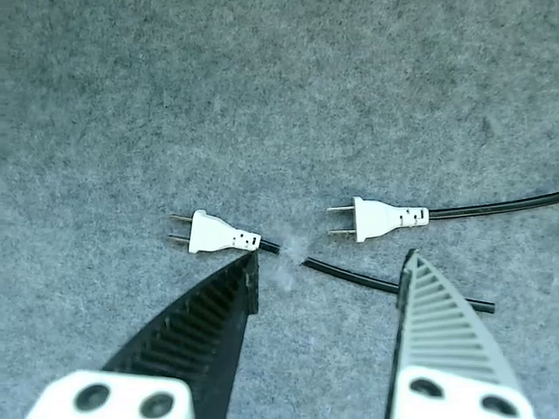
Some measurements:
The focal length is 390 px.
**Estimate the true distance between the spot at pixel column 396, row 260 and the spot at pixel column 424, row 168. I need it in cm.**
roughly 5.2 centimetres

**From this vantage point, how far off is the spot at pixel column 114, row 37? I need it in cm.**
roughly 22.4 centimetres

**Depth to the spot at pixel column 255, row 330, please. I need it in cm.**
roughly 23.3 centimetres

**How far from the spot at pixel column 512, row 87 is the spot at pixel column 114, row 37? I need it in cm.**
roughly 21.4 centimetres

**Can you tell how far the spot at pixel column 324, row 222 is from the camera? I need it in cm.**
roughly 21.9 centimetres

